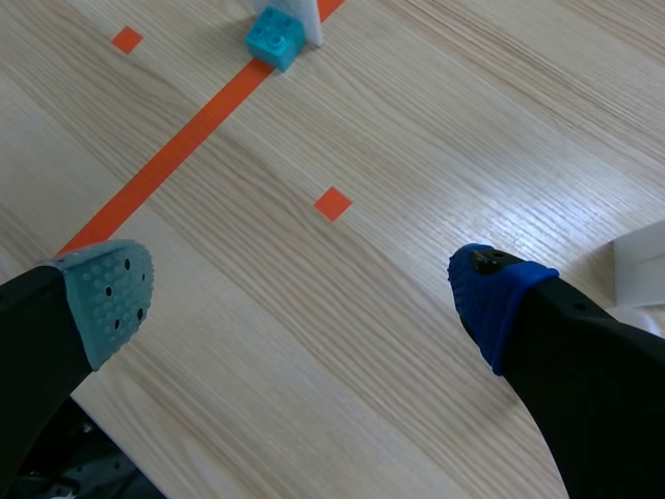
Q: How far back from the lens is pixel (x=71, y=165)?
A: About 11.8 inches.
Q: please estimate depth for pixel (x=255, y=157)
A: About 11.8 inches.
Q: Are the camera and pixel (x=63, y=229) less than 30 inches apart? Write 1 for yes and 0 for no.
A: 1
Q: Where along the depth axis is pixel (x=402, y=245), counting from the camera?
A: About 11.2 inches.
